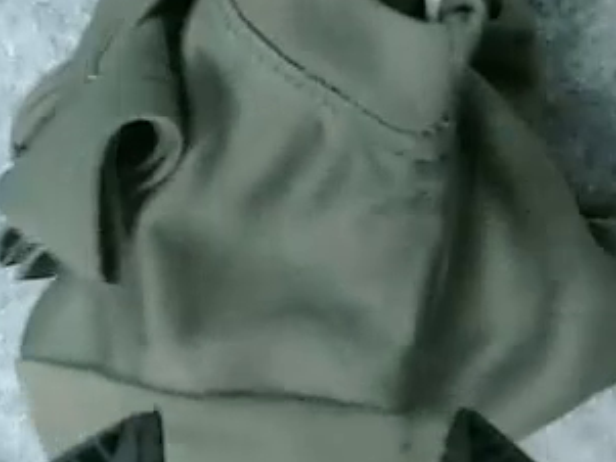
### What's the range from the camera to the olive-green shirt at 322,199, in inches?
6.7 in.

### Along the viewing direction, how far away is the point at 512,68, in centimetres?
19.6 cm.

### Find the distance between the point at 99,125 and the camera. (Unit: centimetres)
16.3 cm.

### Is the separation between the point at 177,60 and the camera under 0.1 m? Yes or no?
No.

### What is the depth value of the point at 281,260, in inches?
6.8 in.

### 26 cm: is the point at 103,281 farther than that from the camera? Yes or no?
No.

